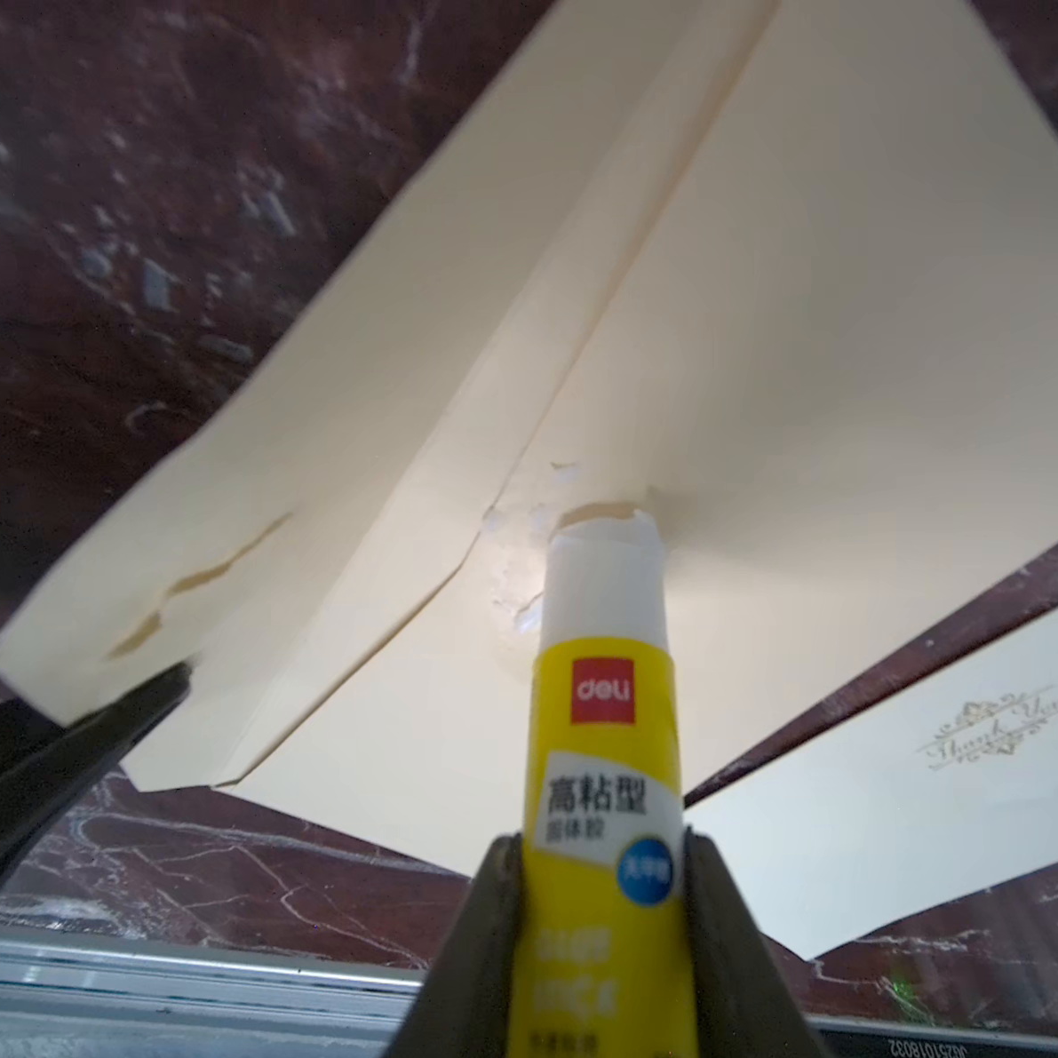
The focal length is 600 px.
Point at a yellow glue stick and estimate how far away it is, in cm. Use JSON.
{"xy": [603, 974], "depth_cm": 7.2}
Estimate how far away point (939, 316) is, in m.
0.09
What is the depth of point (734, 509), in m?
0.12
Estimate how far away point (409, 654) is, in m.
0.14
